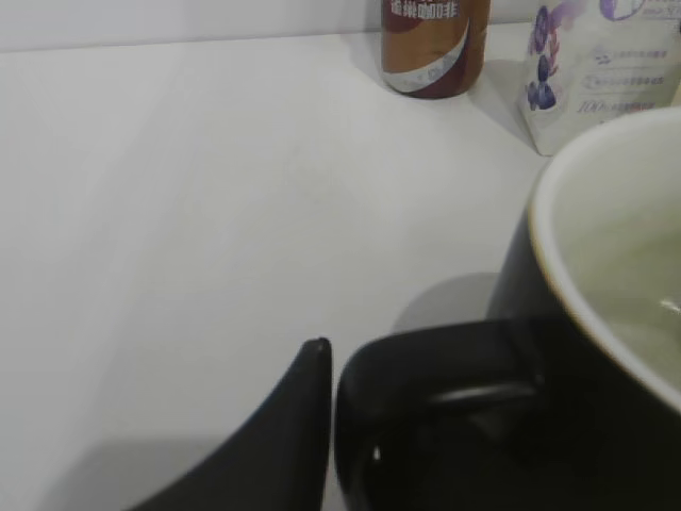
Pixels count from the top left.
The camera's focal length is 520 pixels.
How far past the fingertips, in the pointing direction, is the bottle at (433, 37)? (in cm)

17.7 cm.

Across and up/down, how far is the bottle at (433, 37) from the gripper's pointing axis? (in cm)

4.2 cm to the right, then 7.2 cm up.

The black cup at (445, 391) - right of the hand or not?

Yes.

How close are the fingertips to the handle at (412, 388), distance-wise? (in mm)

44 mm.

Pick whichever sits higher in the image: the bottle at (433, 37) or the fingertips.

The bottle at (433, 37).

